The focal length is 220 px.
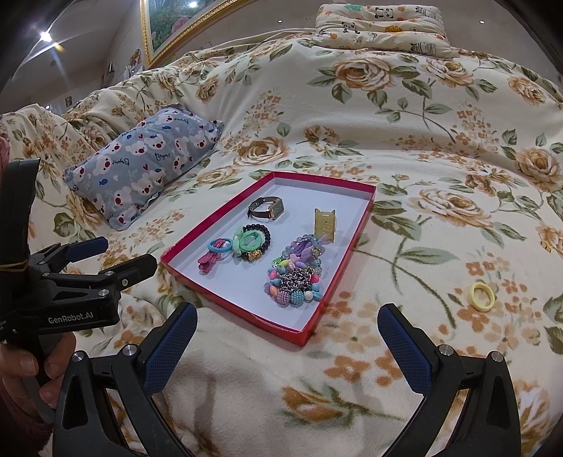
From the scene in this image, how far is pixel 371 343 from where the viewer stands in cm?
15.6

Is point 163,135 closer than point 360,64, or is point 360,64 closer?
point 360,64

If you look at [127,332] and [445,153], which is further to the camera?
[445,153]

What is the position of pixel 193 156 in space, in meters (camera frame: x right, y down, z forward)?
(-0.336, -0.308, 0.698)

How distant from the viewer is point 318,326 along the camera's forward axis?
18.6cm

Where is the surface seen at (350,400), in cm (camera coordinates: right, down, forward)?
(4.6, 11.3, 11.8)

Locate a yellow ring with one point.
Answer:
(481,296)

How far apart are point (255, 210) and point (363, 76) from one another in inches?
19.30

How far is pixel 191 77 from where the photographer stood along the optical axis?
71.2 centimetres

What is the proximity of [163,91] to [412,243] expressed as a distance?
1.074 metres

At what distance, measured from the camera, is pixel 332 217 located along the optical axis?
0.277 m

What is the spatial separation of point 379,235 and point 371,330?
152 mm

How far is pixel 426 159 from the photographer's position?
0.426 metres

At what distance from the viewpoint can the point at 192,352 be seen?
15.7 cm

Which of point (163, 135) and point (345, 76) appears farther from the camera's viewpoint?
point (163, 135)

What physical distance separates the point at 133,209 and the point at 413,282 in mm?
690

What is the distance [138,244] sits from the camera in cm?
40.1

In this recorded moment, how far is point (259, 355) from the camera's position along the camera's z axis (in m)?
0.168
